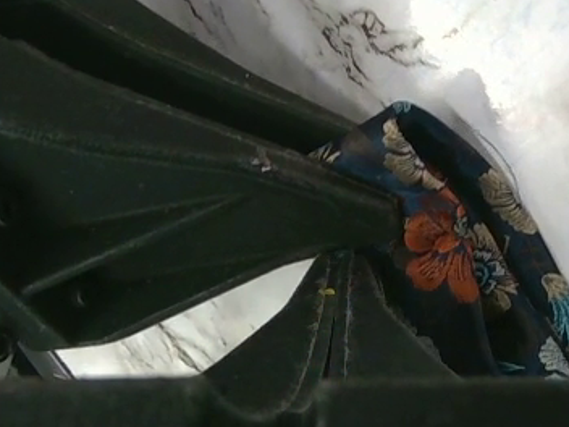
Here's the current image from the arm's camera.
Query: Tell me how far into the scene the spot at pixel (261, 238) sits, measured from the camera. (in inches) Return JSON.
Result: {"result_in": 5.5}
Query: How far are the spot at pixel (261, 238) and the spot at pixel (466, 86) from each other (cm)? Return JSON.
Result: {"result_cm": 5.9}
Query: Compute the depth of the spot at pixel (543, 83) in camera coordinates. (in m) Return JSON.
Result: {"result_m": 0.134}
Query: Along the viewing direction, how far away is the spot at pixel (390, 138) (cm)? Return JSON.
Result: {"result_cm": 13.4}
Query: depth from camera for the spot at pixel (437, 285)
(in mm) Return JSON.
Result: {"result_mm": 136}
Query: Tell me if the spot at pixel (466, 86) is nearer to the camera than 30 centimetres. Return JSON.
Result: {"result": true}
